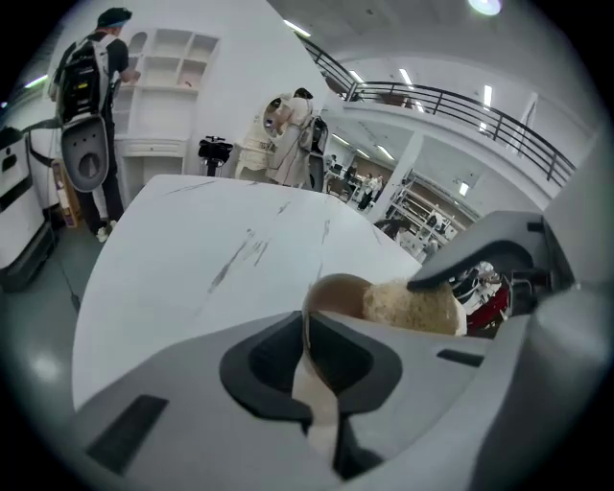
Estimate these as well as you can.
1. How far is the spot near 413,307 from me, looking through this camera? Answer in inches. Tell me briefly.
About 3.3 inches.
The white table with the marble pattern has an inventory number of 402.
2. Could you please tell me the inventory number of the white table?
402
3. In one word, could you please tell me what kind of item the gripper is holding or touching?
Brush
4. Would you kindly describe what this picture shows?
A fisheye view from a gripper with a tan-bristled brush at a white marble-patterned table, with people wearing backpack-like equipment near white furniture in a large indoor space with a railed upper level.
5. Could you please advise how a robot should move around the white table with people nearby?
Slowly, keeping clear of people
